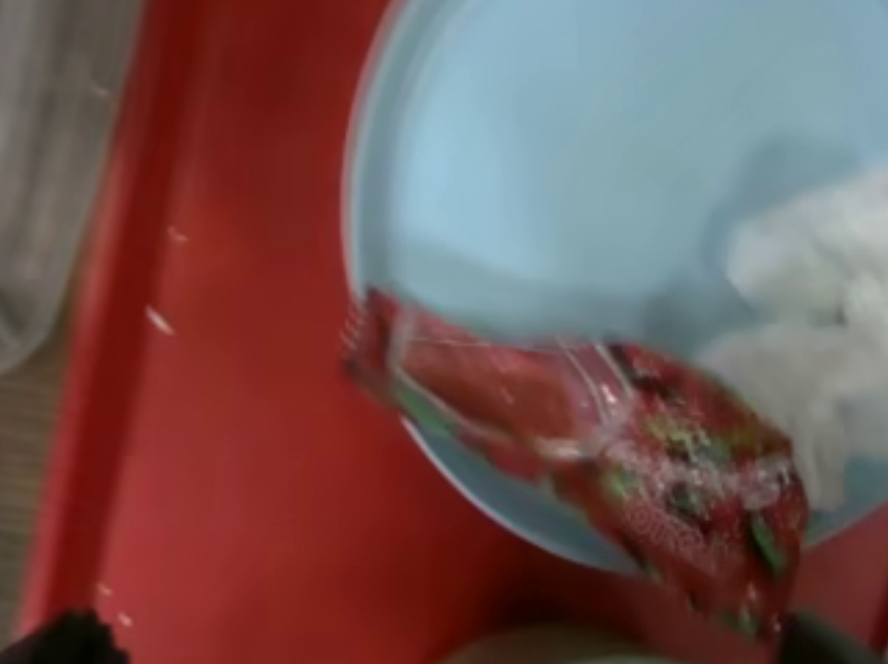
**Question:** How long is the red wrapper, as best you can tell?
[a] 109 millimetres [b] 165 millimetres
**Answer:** [a] 109 millimetres

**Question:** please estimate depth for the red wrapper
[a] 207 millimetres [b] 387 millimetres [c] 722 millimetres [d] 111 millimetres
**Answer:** [a] 207 millimetres

